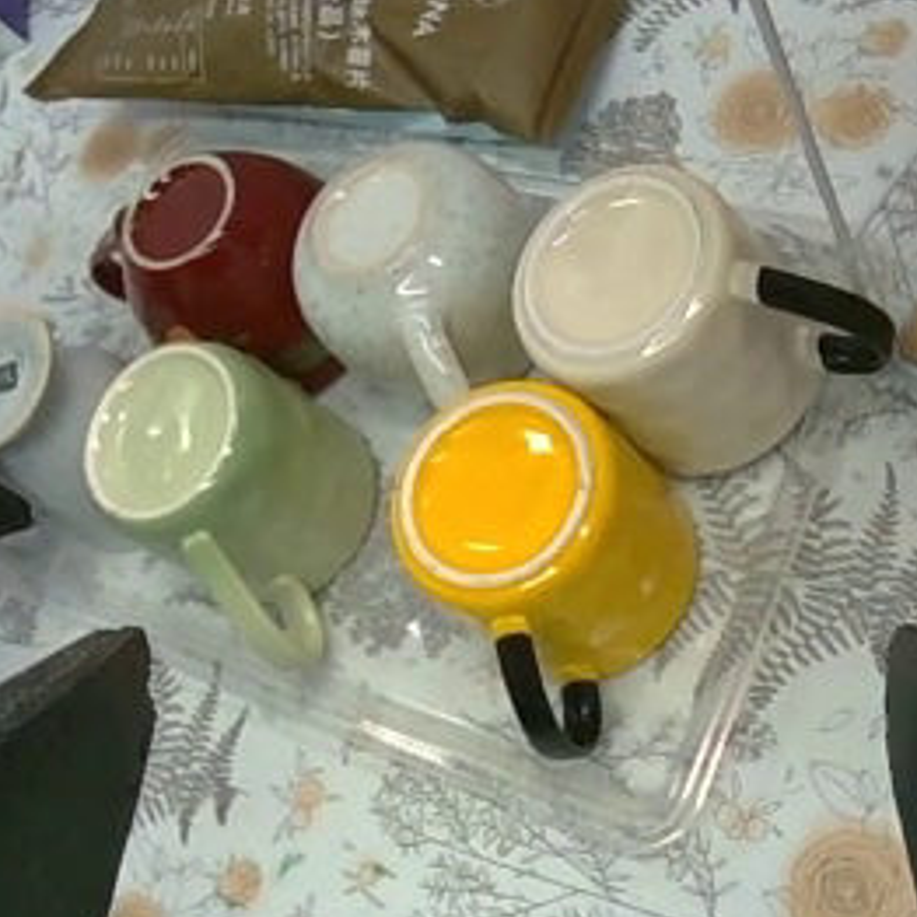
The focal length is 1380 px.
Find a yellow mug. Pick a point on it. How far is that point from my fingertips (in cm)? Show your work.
Where the fingertips would meet: at (513, 654), depth ≈ 14.9 cm
Yellow mug: at (537, 523), depth ≈ 44.3 cm
Ahead = object depth − fingertip depth = 44.3 − 14.9 = 29.4 cm
Right of the fingertips ≈ 0.5 cm
Down from the fingertips ≈ -0.4 cm
Total distance = √(ahead² + right² + down²) = √(29.4² + 0.5² + (-0.4)²) = 29.4 cm
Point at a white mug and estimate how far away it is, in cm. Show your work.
Position in the image: (652, 306)
Opposite edges: (543, 224), (802, 410)
Apparent size = √((802 − 543)² + (410 − 224)²) = 319 px
Actual size ≈ 11.4 cm
Depth = focal length × actual size / apparent size = 1380 × 11.4 / 319 = 49.3 cm
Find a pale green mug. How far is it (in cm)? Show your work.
Position in the image: (218, 463)
Opposite edges: (124, 376), (339, 571)
Apparent size = √((339 − 124)² + (571 − 376)²) = 290 px
Actual size ≈ 11.5 cm
Depth = focal length × actual size / apparent size = 1380 × 11.5 / 290 = 54.7 cm
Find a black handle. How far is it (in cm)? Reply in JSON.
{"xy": [862, 337], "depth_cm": 45.7}
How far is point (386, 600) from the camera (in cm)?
55.8
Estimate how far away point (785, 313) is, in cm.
44.7
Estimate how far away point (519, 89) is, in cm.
58.2
